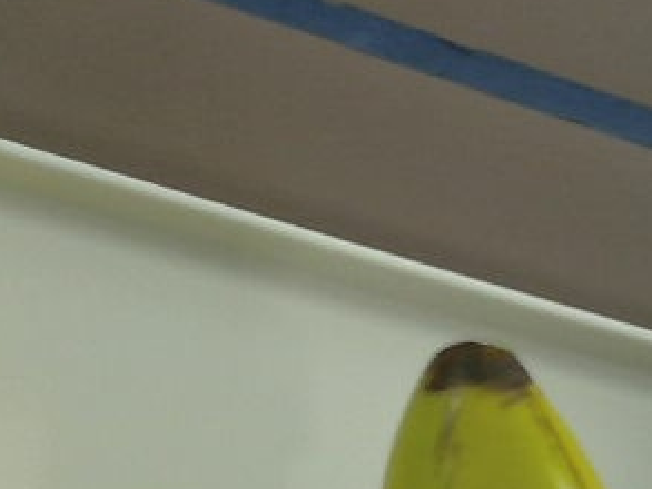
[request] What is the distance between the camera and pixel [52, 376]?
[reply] 0.225 m from the camera.
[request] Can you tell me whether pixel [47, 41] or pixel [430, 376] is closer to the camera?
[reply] Pixel [430, 376], by the look of it.
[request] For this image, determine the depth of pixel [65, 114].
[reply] Close to 0.233 m.
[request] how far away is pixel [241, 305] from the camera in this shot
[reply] Depth: 0.231 m.
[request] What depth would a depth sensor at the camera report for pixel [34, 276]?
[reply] Maybe 0.227 m.
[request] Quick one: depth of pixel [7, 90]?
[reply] It's 0.232 m away.
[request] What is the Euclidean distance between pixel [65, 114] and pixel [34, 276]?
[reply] Roughly 0.036 m.
